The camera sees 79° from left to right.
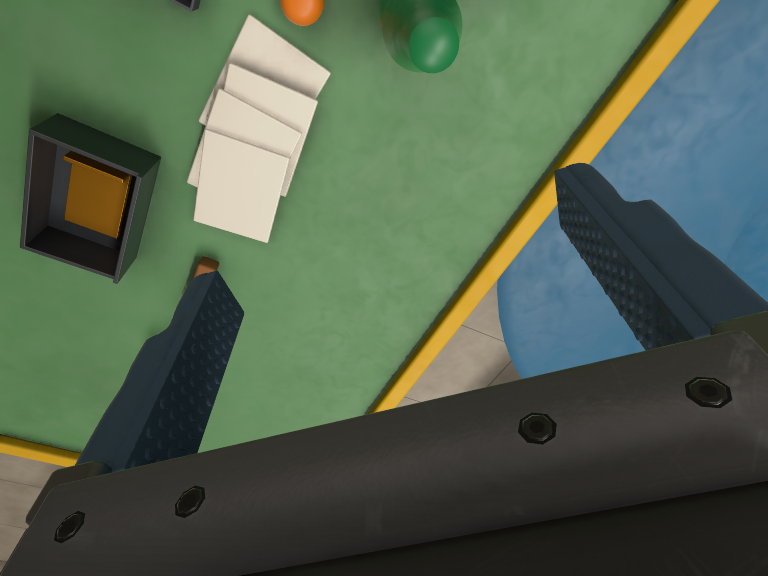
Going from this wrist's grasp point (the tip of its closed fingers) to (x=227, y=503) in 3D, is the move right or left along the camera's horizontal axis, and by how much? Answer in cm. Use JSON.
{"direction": "left", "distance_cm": 2.2}

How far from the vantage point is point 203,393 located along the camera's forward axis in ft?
0.426

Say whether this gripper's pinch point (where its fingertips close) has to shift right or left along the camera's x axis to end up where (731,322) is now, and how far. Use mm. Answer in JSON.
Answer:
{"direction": "right", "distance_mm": 57}

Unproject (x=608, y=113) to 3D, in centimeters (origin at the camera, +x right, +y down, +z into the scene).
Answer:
(22.2, -17.3, 46.5)

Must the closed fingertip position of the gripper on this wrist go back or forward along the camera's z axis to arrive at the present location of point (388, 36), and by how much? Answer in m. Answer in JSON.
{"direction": "forward", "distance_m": 0.170}

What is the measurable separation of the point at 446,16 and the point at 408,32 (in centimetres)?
3.0

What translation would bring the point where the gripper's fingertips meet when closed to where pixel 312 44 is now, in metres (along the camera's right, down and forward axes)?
(-0.067, -0.213, 0.281)

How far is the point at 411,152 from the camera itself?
1.639 feet

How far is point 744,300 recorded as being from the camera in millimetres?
81

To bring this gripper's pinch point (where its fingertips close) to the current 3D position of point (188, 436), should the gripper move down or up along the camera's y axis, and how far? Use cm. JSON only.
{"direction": "down", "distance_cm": 5.1}

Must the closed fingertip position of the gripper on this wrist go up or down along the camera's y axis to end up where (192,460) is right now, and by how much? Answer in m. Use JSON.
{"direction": "down", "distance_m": 0.041}

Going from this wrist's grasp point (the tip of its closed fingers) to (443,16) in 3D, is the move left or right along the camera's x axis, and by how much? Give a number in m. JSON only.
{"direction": "right", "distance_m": 0.036}

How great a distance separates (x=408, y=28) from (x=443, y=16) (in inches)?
0.87

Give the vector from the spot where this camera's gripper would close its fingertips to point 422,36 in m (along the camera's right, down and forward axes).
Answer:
(0.022, -0.131, 0.115)

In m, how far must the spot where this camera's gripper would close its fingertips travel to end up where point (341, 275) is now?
0.440

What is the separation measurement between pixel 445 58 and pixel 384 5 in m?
0.110

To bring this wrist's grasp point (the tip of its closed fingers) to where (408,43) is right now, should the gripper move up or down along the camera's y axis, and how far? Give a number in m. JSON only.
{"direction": "up", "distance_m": 0.131}

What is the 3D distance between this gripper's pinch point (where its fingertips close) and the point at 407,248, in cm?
41.9

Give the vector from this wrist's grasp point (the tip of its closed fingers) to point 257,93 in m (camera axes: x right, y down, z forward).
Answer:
(-0.120, -0.172, 0.292)

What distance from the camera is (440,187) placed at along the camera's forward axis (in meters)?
0.525
